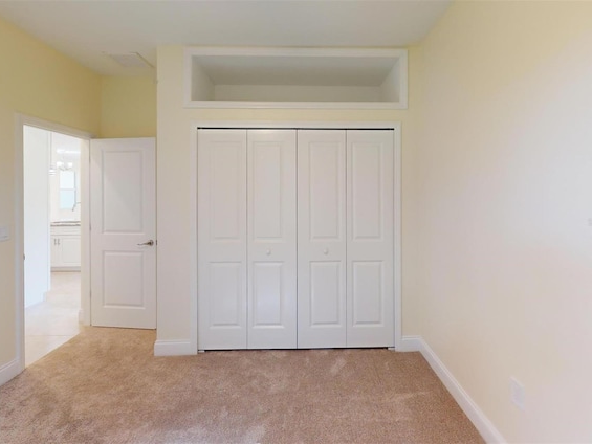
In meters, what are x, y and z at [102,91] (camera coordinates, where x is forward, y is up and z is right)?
(3.41, 1.46, -2.17)

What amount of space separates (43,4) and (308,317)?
3149mm

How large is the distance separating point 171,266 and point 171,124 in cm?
127

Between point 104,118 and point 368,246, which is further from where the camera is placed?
point 104,118

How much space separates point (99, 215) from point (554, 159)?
3761 mm

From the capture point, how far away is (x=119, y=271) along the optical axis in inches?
129

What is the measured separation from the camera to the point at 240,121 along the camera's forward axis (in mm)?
2733

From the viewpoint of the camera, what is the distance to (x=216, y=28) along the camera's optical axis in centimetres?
242

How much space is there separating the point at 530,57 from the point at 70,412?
3.29m

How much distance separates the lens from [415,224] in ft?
9.26

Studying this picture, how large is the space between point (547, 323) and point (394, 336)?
1.61 metres

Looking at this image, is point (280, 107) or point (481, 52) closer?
point (481, 52)

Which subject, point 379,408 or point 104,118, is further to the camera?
point 104,118

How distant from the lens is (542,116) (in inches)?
54.4

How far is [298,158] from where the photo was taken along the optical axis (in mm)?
2784

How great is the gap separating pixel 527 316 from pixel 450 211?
93 cm

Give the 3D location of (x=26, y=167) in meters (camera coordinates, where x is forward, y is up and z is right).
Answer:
(4.14, 0.75, -3.69)

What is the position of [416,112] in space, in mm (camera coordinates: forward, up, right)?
(2775, 981, 1077)

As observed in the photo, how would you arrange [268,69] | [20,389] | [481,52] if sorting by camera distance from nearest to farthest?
[481,52], [20,389], [268,69]

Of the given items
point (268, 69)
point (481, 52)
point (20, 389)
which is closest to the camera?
point (481, 52)

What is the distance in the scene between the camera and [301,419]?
1934mm

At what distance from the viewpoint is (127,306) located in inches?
130

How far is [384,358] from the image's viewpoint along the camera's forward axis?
2.67 meters
